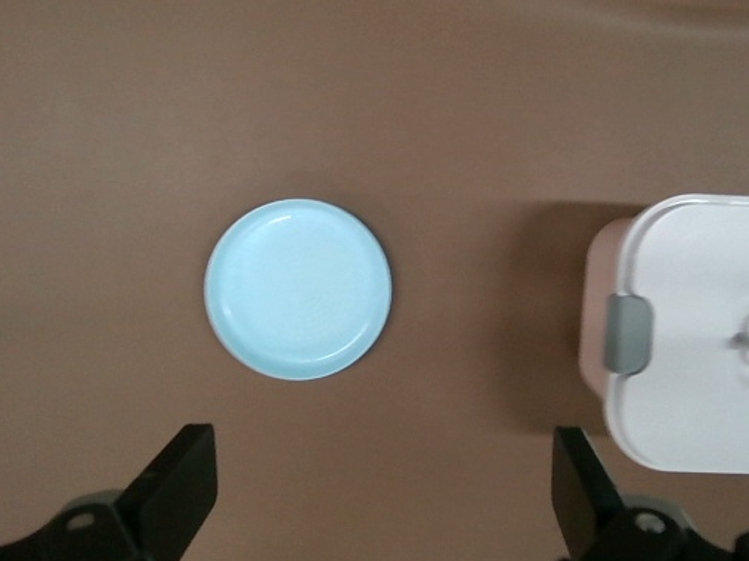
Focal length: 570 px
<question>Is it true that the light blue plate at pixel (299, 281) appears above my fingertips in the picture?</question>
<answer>yes</answer>
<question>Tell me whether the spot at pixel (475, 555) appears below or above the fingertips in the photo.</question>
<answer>below</answer>
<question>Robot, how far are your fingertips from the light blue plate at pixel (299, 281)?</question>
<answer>18 in</answer>
